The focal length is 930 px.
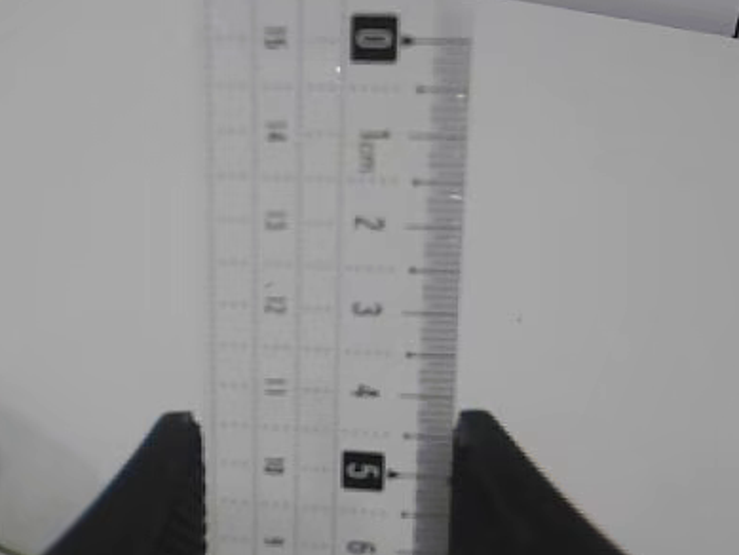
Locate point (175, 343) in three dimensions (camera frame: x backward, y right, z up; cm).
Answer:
(-40.9, -8.6, -2.9)

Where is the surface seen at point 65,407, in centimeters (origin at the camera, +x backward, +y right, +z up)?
(-37.6, -12.3, -5.3)

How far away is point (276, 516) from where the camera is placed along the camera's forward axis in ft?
0.38

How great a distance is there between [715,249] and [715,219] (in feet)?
0.10

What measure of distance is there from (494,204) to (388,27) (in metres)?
0.41

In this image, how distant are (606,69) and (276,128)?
0.58 m

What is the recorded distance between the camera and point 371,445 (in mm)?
112

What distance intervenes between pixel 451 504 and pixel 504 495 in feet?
0.05

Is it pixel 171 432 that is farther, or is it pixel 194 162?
pixel 194 162

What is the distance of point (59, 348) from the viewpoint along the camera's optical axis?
15.87 inches

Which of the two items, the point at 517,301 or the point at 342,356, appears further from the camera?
the point at 517,301

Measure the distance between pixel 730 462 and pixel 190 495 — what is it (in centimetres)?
31.8

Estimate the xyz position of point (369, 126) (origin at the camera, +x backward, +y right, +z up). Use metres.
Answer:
(-0.106, 0.000, 0.017)

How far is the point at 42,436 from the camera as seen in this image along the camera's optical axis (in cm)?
36.4

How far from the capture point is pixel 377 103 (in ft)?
0.35

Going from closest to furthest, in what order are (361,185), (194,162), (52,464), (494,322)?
1. (361,185)
2. (52,464)
3. (494,322)
4. (194,162)

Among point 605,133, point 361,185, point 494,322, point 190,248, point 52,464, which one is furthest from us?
point 605,133

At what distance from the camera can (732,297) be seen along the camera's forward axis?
0.45 m

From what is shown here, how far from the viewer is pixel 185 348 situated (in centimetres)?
40.6

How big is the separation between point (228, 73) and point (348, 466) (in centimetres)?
4.9

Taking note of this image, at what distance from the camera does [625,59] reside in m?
0.66

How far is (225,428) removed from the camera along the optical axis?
11.6 cm

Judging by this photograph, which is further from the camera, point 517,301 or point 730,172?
point 730,172
